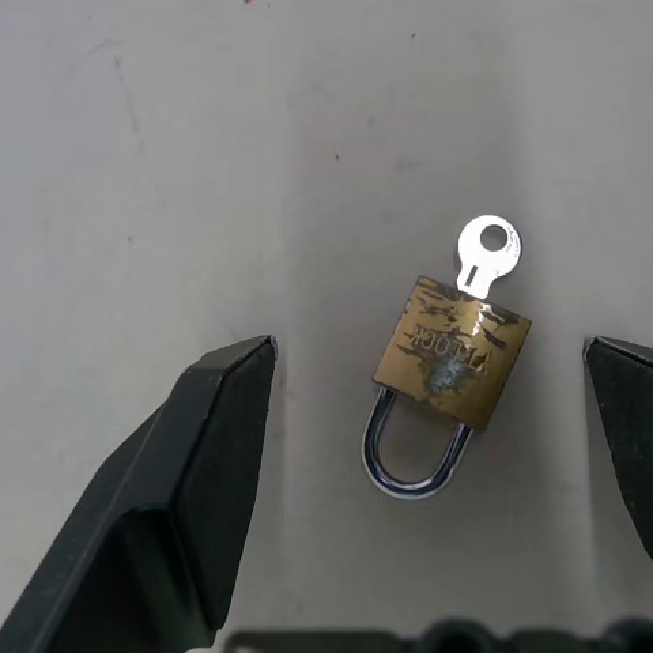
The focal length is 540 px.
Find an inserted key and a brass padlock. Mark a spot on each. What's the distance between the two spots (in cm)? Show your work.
Inserted key: at (487, 253), depth ≈ 10.2 cm
Brass padlock: at (449, 358), depth ≈ 9.6 cm
Difference in the image plane ≈ 2.1 cm
Depth difference = 10.2 - 9.6 = 0.6 cm
Distance = √(difference in the image plane² + depth difference²) = √(2.1² + 0.6²) = 2.2 cm
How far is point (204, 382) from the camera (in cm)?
7.7
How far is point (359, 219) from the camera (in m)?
0.107
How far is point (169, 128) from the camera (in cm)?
11.6
